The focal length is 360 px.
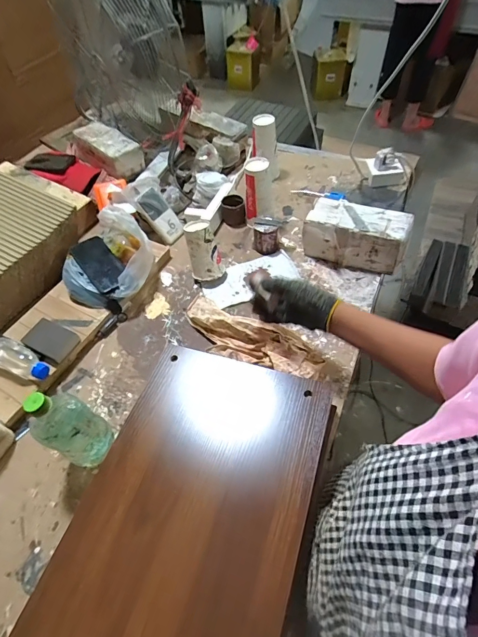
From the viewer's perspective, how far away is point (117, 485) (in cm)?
53.0

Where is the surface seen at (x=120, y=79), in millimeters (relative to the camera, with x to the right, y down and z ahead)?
(-370, -748, 1127)

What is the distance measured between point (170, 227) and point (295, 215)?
35.4 centimetres

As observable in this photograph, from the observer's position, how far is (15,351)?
2.449 ft

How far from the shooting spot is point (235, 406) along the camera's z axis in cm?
60.6

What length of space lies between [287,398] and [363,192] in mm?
733

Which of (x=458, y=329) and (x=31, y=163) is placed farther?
(x=458, y=329)

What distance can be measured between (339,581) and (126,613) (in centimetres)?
28.8

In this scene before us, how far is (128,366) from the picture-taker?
0.765 metres

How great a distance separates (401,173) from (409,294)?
0.706 metres

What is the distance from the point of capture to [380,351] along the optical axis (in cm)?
54.0

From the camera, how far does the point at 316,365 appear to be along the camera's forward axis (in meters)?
0.679

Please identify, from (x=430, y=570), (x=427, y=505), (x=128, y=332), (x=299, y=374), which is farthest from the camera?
(x=128, y=332)

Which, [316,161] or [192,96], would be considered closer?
[192,96]

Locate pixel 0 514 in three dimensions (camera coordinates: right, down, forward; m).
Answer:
(-0.401, 0.330, 0.607)

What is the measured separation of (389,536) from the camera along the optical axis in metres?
0.263

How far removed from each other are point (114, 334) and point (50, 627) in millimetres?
509

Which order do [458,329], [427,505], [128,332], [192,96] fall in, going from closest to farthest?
[427,505], [128,332], [192,96], [458,329]

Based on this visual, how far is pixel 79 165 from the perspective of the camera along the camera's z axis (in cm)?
112.9

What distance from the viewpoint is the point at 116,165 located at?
1.095 m

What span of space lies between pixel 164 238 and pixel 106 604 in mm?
792

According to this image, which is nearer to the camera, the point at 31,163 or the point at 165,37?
the point at 165,37

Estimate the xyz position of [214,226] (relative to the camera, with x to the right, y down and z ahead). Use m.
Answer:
(-0.071, -0.264, 1.030)
